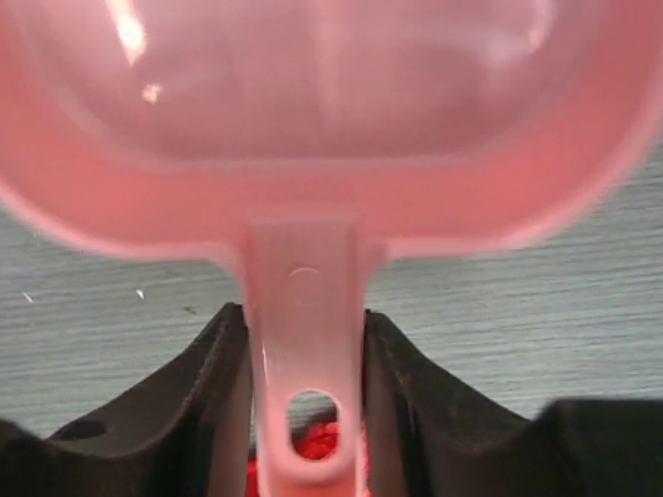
Input: Say the depth of the spot at pixel [159, 293]. Answer in centimetres.
Output: 16.9cm
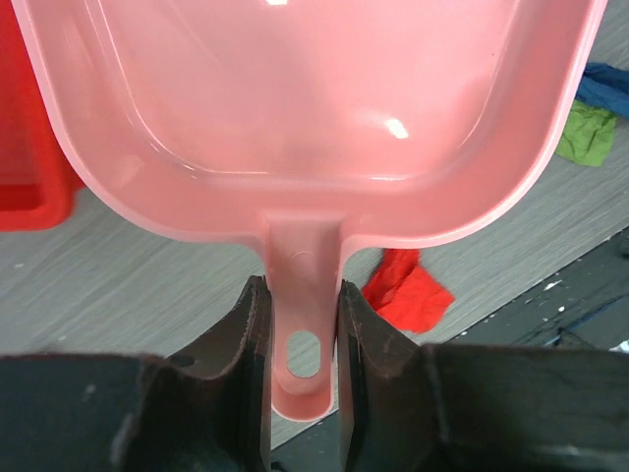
Input: Say the depth of the spot at pixel [569, 322]. Answer in centimetres.
Output: 36.0cm
